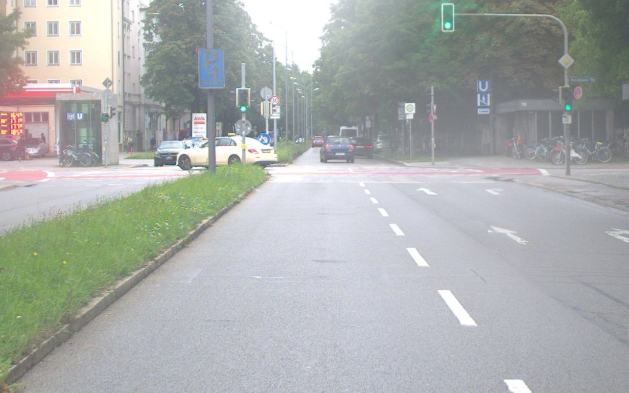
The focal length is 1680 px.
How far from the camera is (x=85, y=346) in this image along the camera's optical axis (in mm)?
12054

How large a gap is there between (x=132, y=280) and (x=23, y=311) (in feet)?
15.3

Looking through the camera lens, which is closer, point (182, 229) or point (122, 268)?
point (122, 268)

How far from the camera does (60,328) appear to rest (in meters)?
11.7

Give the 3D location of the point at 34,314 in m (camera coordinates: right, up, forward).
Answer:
(-1.83, -0.76, 11.04)

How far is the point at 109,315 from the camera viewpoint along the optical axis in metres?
13.6

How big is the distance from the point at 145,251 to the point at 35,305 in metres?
6.09

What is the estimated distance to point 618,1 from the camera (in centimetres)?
3400

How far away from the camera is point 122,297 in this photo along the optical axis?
14549 mm

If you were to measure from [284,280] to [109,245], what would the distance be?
201 cm

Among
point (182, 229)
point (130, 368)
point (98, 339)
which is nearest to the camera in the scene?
point (130, 368)

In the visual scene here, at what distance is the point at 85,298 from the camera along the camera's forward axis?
1242 centimetres

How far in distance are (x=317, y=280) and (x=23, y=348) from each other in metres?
7.23

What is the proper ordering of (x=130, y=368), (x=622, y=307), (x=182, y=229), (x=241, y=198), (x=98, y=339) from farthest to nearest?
(x=241, y=198) > (x=182, y=229) > (x=622, y=307) > (x=98, y=339) > (x=130, y=368)

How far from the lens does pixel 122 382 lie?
10311 millimetres

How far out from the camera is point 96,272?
1410cm

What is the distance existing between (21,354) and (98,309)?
3.30m

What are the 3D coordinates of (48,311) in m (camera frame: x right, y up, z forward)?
(-1.80, -0.77, 11.45)

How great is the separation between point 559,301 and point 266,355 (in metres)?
4.47

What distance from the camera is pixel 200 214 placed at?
80.2ft

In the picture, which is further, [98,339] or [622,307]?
[622,307]

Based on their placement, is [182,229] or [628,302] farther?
[182,229]

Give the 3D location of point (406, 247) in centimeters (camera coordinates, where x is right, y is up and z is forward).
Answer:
(121, -68, 2211)
